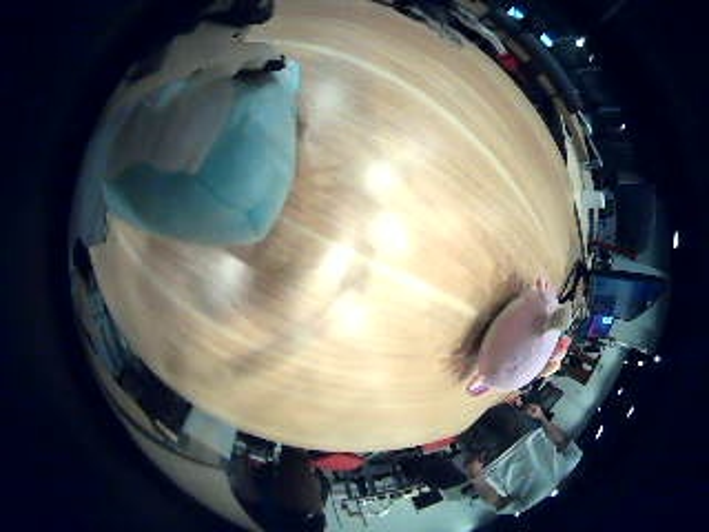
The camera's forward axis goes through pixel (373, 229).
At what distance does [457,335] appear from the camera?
160mm

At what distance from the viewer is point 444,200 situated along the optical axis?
136 mm

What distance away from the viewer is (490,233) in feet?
0.508

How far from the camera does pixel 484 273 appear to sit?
0.519 feet

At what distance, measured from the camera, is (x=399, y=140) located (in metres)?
0.121

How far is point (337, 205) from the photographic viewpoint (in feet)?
0.381

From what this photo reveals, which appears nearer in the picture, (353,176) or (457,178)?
(353,176)

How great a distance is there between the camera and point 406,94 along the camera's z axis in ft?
0.385

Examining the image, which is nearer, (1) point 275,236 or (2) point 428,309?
(1) point 275,236

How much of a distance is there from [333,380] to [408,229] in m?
0.156

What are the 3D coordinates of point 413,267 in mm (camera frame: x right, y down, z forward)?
(35, 18, 136)

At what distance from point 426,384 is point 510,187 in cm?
26.3

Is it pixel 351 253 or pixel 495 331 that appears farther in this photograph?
pixel 495 331

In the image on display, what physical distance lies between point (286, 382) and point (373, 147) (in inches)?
8.78

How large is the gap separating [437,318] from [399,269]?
0.068 meters

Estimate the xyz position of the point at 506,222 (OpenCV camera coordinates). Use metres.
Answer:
(0.159, -0.027, 0.161)

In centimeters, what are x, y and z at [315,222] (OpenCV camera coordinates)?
(-3.9, -1.6, 11.4)

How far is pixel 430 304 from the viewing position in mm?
145

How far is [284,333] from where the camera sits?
0.116m

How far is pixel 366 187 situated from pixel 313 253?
0.203 feet

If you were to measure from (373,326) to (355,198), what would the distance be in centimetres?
10.5
